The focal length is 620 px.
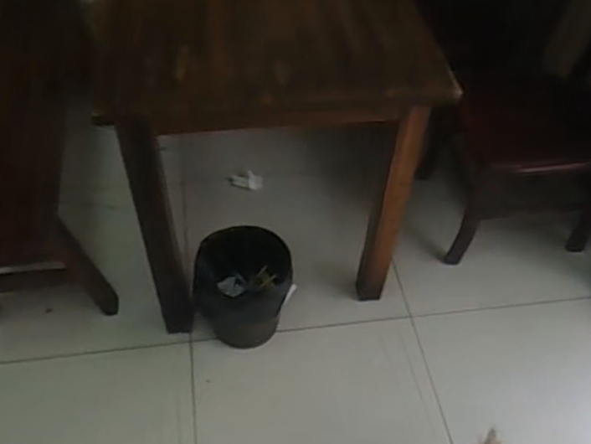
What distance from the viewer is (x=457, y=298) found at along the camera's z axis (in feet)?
6.156

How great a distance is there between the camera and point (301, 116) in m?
1.170

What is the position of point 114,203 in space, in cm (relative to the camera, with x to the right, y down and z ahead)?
(-48.2, -5.0, 165.7)

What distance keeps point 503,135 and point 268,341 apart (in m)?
1.063

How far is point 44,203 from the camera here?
1476 mm

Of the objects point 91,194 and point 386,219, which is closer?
point 386,219

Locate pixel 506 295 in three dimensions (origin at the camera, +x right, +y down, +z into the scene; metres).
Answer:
(0.619, 0.215, 1.827)

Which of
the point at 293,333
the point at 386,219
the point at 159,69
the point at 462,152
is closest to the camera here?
the point at 159,69

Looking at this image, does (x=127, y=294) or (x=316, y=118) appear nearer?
(x=316, y=118)

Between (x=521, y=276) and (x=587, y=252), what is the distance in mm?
190

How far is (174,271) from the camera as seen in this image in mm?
1436

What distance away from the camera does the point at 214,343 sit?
1578mm

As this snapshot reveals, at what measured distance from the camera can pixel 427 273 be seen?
190.2cm

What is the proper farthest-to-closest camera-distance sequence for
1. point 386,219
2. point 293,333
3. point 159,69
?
point 293,333 > point 386,219 > point 159,69

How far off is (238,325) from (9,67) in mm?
817

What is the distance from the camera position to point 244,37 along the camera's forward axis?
1195 millimetres

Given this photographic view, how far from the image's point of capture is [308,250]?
2.022 metres

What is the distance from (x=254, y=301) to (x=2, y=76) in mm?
792

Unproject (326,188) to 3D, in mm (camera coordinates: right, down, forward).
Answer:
(96, -107, 1968)

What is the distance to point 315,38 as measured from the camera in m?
1.151

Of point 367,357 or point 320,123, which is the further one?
point 367,357

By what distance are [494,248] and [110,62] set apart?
1.205m

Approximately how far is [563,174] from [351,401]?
0.896 m
